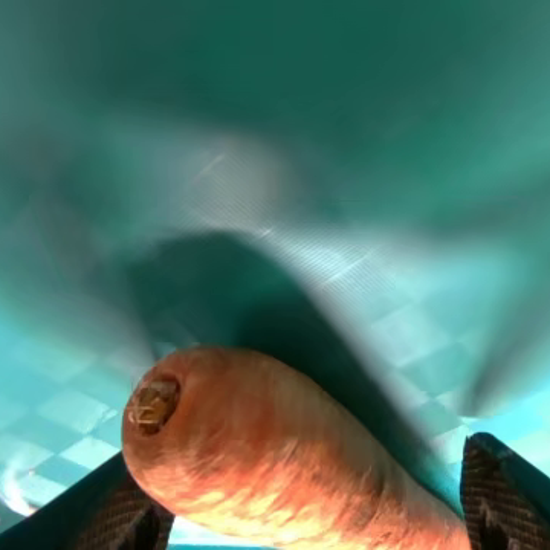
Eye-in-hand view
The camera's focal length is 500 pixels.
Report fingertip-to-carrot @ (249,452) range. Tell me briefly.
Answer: Roughly 1.2 in.
